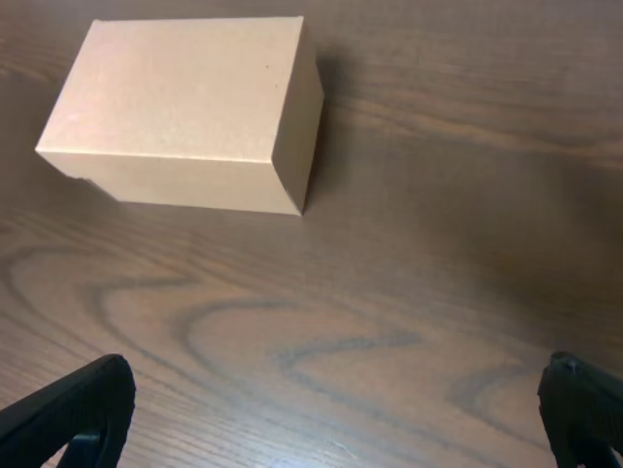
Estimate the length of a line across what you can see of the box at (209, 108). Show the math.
True size ≈ 21.2 cm
Opposite edges: (60, 97), (319, 117)
Size in the image = sqrt((319 - 60)^2 + (117 - 97)^2) = 260 px
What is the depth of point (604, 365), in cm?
30.0
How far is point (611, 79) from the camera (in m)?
0.38
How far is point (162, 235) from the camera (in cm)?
39.6
